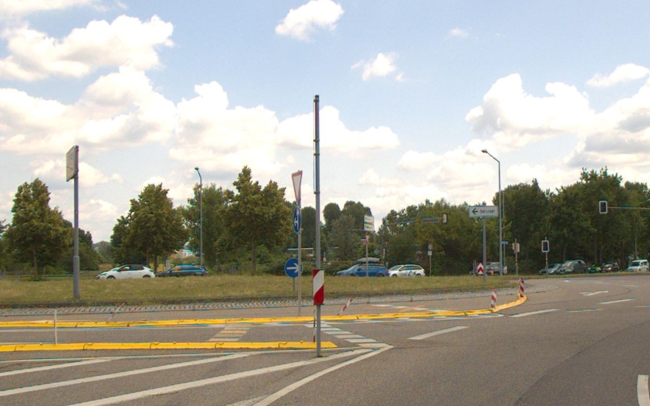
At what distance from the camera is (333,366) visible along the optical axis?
12167 mm

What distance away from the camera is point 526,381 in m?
10.7

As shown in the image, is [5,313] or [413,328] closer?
[413,328]

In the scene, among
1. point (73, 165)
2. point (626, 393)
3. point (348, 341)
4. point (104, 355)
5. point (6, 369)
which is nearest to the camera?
point (626, 393)

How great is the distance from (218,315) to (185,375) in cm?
1032

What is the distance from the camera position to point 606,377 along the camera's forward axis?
11.1 meters

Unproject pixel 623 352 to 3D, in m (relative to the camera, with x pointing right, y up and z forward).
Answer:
(4.73, -2.26, 13.84)

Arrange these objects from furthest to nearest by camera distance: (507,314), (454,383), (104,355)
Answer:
1. (507,314)
2. (104,355)
3. (454,383)

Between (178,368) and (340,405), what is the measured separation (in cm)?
356

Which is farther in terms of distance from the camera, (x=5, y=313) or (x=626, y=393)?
(x=5, y=313)

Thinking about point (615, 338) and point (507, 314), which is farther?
point (507, 314)

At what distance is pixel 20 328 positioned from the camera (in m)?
18.2

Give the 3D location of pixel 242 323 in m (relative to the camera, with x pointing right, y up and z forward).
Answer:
(-1.74, -2.44, 19.03)

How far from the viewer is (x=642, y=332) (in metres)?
17.1

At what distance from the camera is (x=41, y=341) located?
15.7 metres

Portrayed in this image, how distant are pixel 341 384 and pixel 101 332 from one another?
26.2 feet

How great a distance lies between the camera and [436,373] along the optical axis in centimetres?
1140

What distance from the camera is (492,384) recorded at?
34.8 feet

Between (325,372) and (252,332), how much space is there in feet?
18.5

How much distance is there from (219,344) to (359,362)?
265 centimetres

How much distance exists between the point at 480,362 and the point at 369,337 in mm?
3648

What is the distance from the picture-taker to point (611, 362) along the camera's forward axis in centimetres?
1259

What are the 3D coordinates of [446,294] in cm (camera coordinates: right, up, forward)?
(397, -285, 2900)
